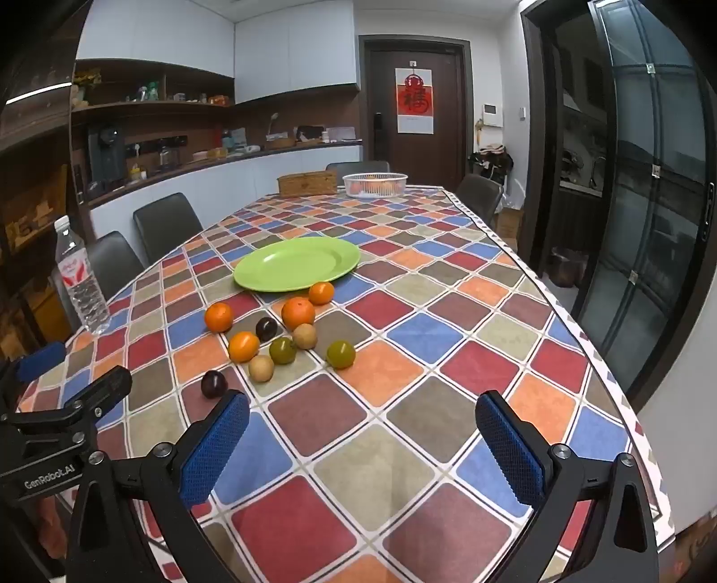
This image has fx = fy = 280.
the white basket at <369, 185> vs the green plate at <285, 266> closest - The green plate.
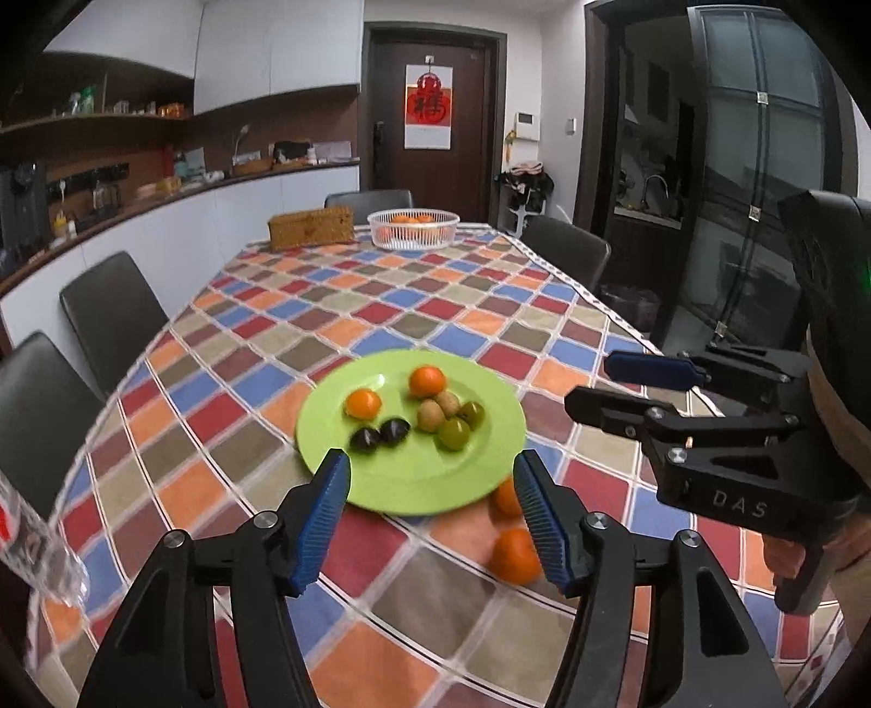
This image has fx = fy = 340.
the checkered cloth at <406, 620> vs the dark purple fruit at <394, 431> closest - The checkered cloth.
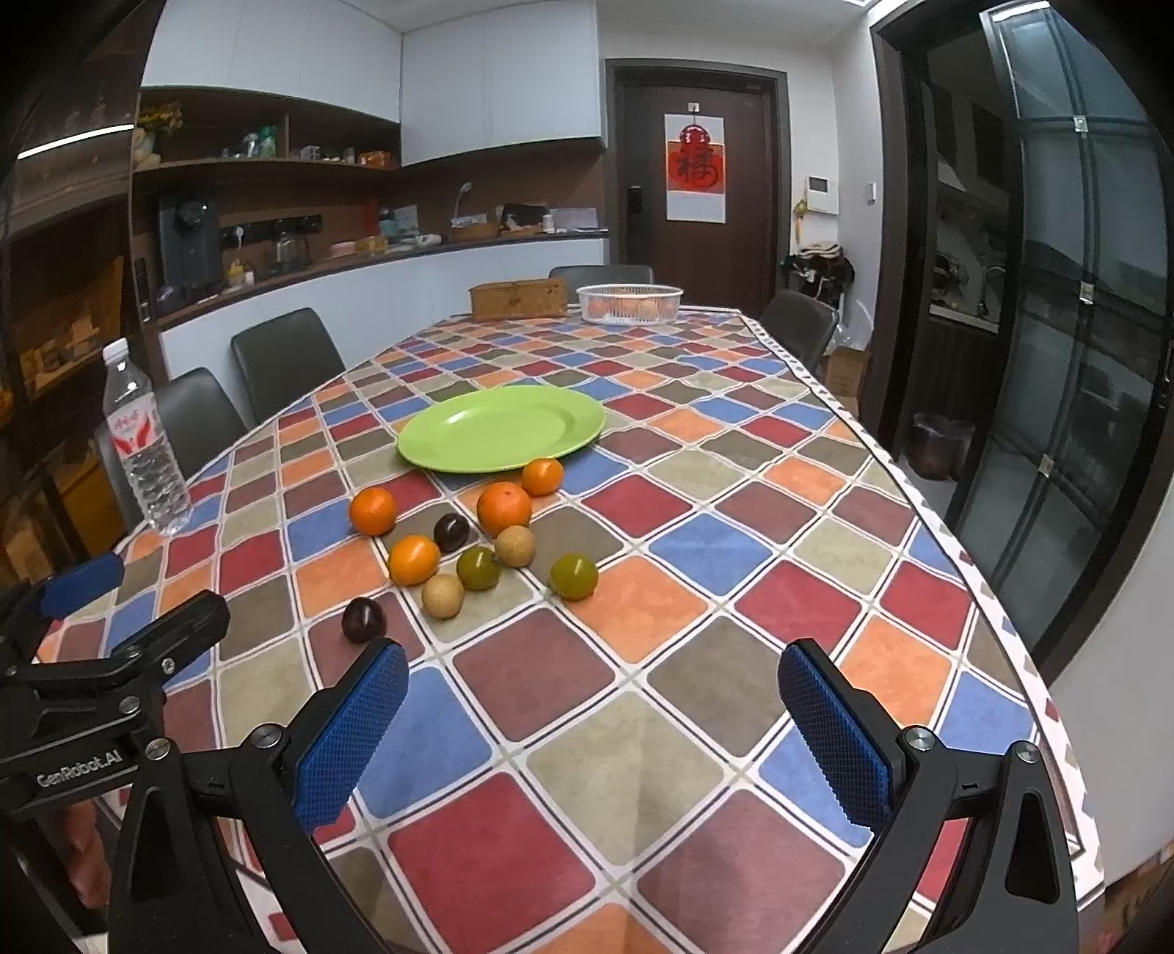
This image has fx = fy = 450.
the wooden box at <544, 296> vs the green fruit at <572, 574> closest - The green fruit.
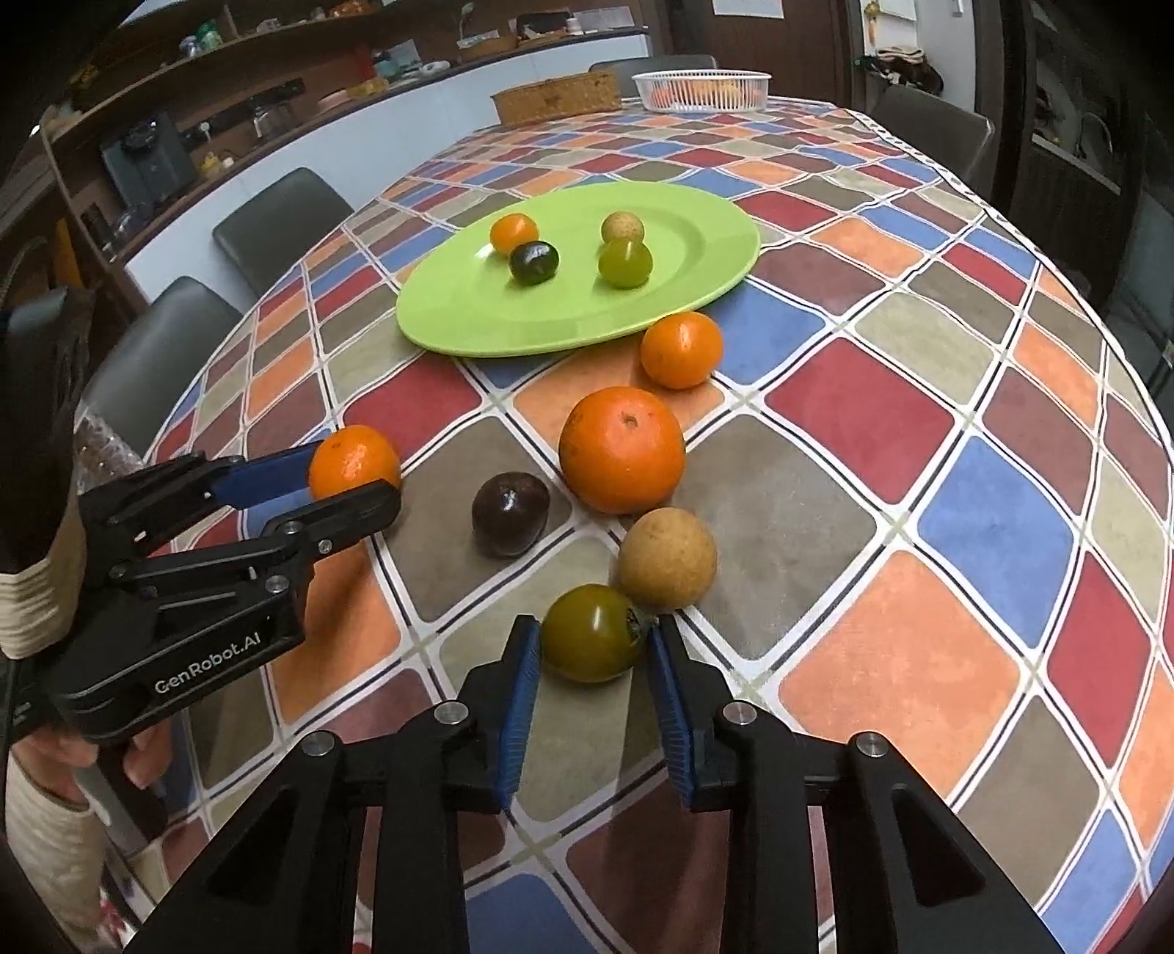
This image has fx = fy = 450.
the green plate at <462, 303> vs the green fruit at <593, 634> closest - The green fruit.
